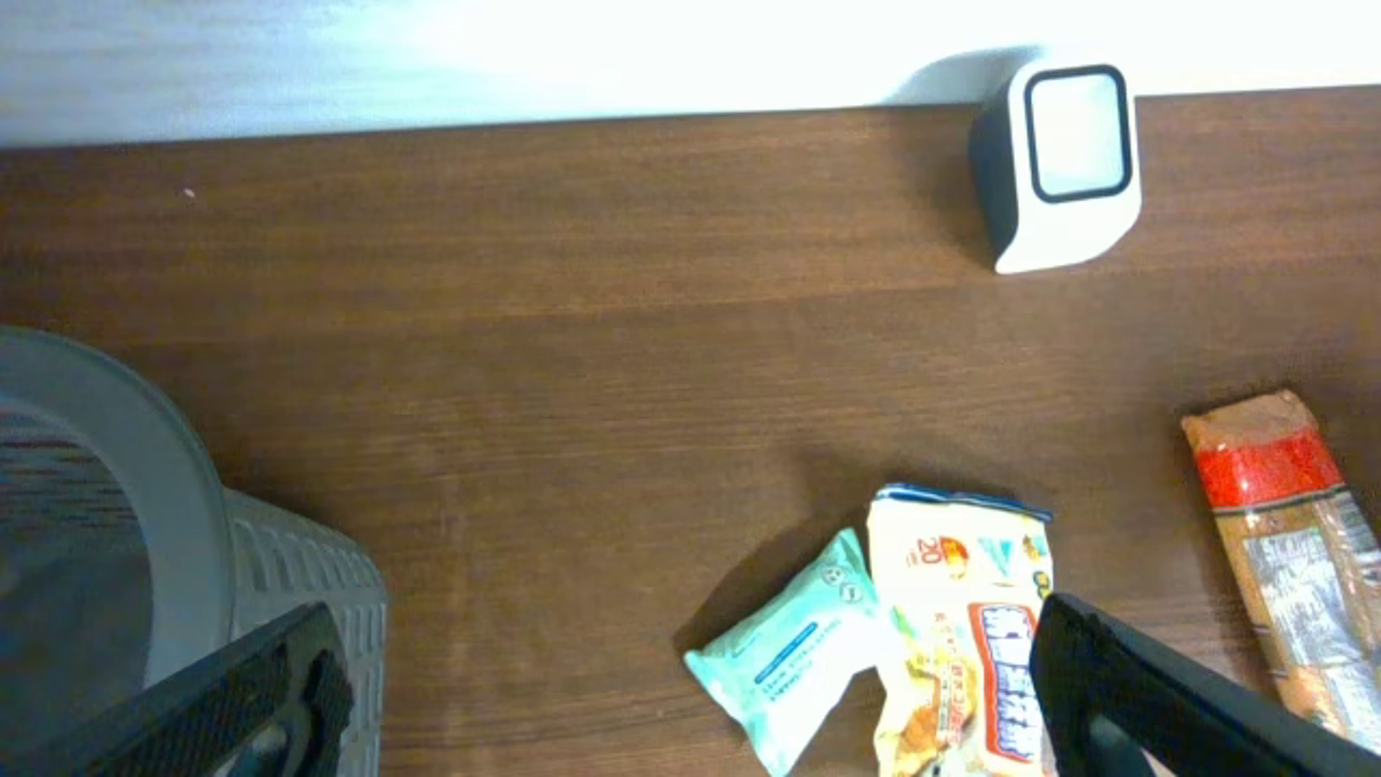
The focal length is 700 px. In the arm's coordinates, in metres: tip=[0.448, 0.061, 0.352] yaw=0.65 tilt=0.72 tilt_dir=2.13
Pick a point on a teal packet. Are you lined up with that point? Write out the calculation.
Teal packet: pixel (780, 665)
Going straight down, the gripper lands at: (648, 590)
Offset right in the picture ~ 0.077 m
Offset up in the picture ~ -0.042 m
Picture right, in the arm's axes = (cos(yaw), sin(yaw)) = (cos(0.65), sin(0.65)) = (0.796, 0.605)
Picture up, in the arm's axes = (-sin(yaw), cos(yaw)) = (-0.605, 0.796)
Move = offset right * picture right + offset up * picture up = 0.077 * (0.796, 0.605) + (-0.042) * (-0.605, 0.796) = (0.087, 0.013) m
Target = tip + move = (0.448, 0.061) + (0.087, 0.013) = (0.535, 0.074) m
Length of the move = sqrt(0.087**2 + 0.013**2) = 0.088 m
Lined up (within 0.02 m)? 0.088 >= 0.02, so no
